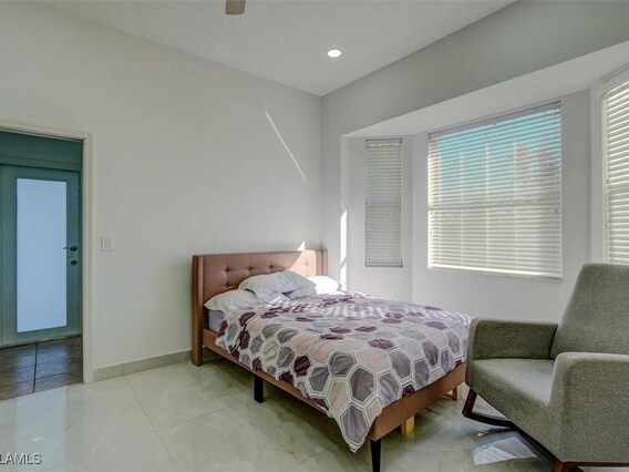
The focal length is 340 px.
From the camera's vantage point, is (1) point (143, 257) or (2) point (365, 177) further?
(2) point (365, 177)

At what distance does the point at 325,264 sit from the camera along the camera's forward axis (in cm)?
425

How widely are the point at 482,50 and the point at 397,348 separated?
2459 millimetres

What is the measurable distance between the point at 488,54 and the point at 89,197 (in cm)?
345

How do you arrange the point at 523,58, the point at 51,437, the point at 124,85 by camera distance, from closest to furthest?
the point at 51,437 < the point at 523,58 < the point at 124,85

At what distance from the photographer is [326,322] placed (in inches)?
96.8

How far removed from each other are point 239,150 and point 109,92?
124 cm

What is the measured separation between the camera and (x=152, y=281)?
123 inches

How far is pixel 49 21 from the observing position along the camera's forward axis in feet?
8.69

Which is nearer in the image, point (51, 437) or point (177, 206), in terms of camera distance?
point (51, 437)

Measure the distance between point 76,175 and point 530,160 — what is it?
4.99 m

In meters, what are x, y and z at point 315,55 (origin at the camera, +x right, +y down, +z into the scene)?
(0.01, -1.77, 3.33)

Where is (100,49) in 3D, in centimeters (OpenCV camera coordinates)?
(-180, -157, 287)

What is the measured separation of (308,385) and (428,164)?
9.62 feet

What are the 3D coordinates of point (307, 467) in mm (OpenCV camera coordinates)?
(-38, 1231, 1808)

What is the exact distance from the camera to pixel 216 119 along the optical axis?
350cm

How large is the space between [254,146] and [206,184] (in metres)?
0.72

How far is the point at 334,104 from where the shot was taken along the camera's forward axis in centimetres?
421

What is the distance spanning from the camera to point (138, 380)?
287cm

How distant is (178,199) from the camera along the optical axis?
3.27 m

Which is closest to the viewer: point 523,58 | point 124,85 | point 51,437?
point 51,437

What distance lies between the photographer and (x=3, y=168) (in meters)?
3.65

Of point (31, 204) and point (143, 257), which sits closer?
point (143, 257)
